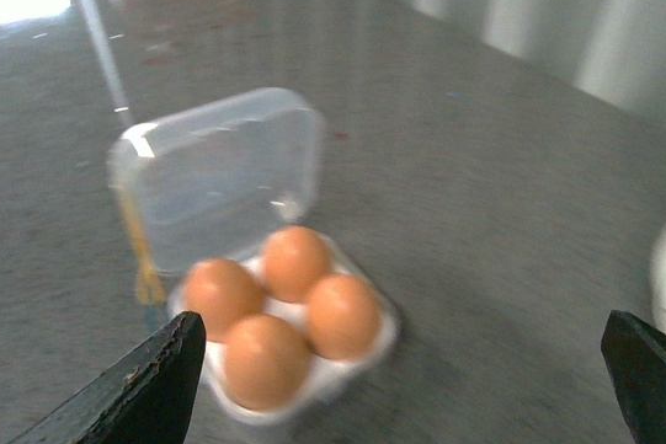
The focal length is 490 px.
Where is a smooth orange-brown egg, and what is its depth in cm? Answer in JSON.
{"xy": [296, 256], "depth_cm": 26.7}
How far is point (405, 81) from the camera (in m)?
0.564
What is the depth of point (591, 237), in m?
0.371
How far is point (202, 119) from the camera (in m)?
0.215
